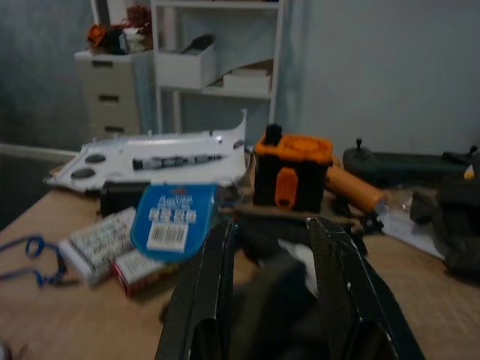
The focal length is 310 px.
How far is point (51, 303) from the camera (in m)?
0.248
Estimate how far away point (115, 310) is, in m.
0.245
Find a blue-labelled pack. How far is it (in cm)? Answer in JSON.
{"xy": [174, 217], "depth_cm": 27.5}
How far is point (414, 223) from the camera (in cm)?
34.4
